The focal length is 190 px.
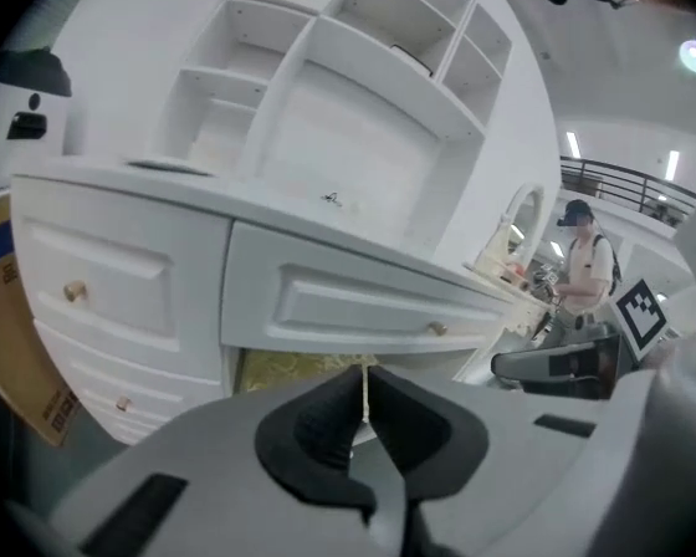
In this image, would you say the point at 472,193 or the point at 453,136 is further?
the point at 472,193

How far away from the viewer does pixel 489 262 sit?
118.1 cm

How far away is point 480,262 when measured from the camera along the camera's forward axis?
1.243 metres

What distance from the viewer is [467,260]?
125.2 cm

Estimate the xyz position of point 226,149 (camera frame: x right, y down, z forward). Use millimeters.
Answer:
(-500, -514, 612)

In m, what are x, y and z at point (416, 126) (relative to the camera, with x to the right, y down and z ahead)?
(0.316, -0.736, 0.718)

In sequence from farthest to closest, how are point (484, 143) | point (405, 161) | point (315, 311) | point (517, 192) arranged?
point (517, 192) > point (405, 161) > point (484, 143) > point (315, 311)

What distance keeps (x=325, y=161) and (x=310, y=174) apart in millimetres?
84

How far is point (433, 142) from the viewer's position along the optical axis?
30.51 inches

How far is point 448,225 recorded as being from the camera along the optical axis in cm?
69.4

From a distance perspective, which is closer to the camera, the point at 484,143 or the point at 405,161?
the point at 484,143

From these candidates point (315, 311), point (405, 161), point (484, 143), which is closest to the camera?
point (315, 311)

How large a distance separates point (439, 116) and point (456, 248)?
828mm

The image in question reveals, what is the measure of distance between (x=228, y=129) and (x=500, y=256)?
6.378 ft

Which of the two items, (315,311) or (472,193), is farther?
(472,193)

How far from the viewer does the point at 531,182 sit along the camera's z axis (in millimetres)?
1114

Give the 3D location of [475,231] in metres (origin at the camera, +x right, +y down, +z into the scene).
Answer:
(0.904, -0.337, 1.148)

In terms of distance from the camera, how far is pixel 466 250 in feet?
3.942

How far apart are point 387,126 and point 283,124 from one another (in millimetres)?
440

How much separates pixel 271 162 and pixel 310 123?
21.4 centimetres

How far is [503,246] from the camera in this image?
1.259m

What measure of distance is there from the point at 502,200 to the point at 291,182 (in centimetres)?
148.7

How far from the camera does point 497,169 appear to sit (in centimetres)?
96.2
